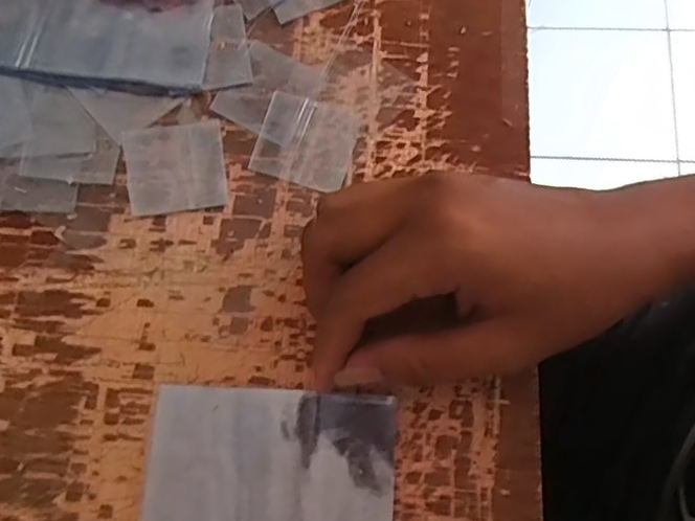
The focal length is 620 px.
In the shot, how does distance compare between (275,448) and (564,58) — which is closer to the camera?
(275,448)

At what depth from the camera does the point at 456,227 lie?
0.724 feet

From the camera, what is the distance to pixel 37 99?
30.7cm

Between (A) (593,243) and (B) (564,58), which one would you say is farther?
(B) (564,58)

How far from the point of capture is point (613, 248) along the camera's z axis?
240 mm

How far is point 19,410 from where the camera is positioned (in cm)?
27.6

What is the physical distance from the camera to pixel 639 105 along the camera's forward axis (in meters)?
1.48

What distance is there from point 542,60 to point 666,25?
257 millimetres

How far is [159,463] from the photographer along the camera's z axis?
0.27 metres

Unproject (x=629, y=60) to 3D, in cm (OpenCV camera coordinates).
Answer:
(63.5, -45.2, 139.3)

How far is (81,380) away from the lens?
0.918ft

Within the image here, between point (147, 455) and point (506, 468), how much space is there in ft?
0.52

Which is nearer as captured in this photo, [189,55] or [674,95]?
[189,55]

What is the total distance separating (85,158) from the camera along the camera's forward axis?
306 millimetres

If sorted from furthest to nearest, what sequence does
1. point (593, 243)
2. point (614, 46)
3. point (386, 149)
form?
point (614, 46) → point (386, 149) → point (593, 243)

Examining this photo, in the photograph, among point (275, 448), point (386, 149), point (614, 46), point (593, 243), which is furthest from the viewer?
point (614, 46)

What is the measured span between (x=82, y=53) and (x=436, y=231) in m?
0.21

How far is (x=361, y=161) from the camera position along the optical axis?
1.013ft

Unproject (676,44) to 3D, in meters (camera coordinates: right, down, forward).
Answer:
(0.719, -0.472, 1.351)

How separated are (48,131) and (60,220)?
46 mm

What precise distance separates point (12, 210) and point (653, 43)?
4.619 ft

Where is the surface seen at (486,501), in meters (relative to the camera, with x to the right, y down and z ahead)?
(0.060, 0.105, 0.268)

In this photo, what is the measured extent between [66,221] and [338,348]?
0.15m
